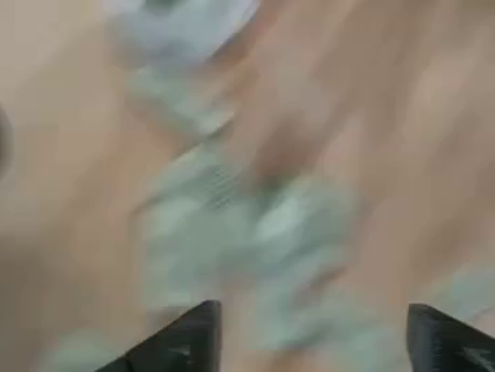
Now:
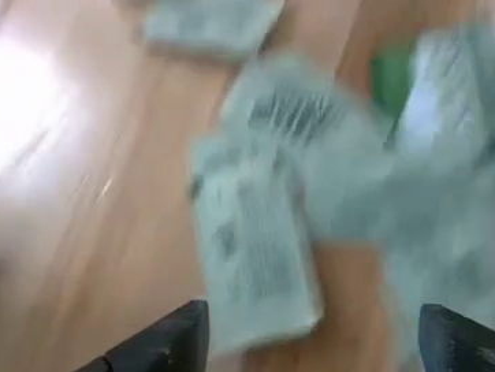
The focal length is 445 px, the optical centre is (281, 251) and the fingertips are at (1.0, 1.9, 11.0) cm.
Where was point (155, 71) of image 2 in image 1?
[130, 120]
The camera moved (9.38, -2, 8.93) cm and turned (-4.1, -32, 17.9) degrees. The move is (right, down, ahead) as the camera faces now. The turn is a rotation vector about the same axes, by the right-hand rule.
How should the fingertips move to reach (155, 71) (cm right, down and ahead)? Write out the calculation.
Same point in image 1: (130, 120)
Lens distortion: small
Corrected for the turn = (130, 120) rotated by (4.1, 32, -17.9) degrees = (344, 105)
Parallax in x = 344 - 155 = 189 px
Pixels from centre = 344 - 281 = 63 px
Depth = (focal length * move right - pixels from centre * move ahead) / parallax = (445 * 9.38 - 63 * 8.93) / 189 = (4174.1 - 562.59) / 189 = 3611.51 / 189 = 19.1 cm
Right of the camera = (x - centre x) * depth / focal length = (155 - 281) * 19.1 / 445 = -5.4 cm
Down from the camera = (y - centre y) * depth / focal length = (71 - 251) * 19.1 / 445 = -7.7 cm
From the fingertips = (right, down, depth) - fingertips = (-5.4, -7.7, 19.1) - (1.0, 1.9, 11.0) = (-6.4, -9.6, 8.1) cm
Between the fingers? no
